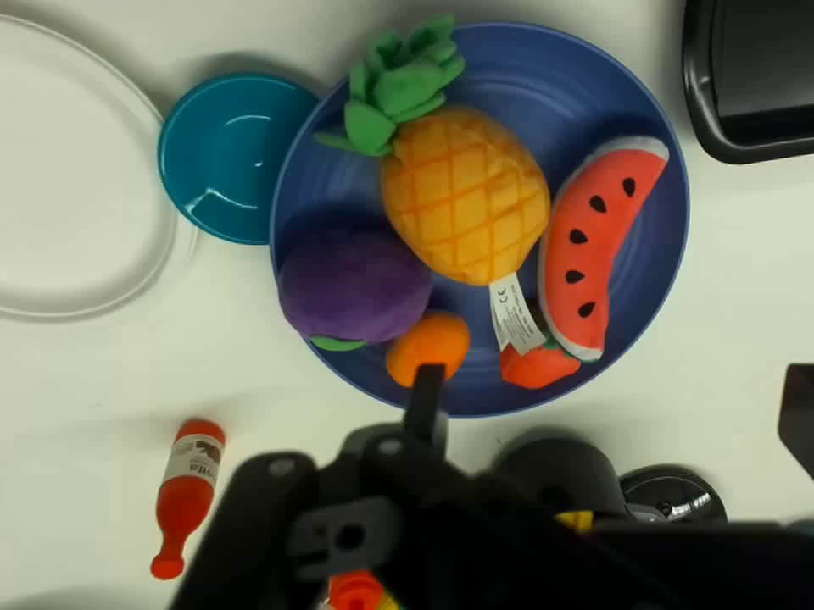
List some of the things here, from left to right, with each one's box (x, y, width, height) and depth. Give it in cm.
- red toy bottle: [151, 419, 75, 161]; 38.2 cm
- blue plate: [159, 74, 159, 171]; 33.7 cm
- blue plate: [271, 23, 418, 394]; 35.9 cm
- purple plush fruit: [278, 230, 153, 114]; 33.3 cm
- pineapple plush toy: [315, 17, 234, 269]; 30.1 cm
- watermelon slice plush: [538, 136, 131, 226]; 35.4 cm

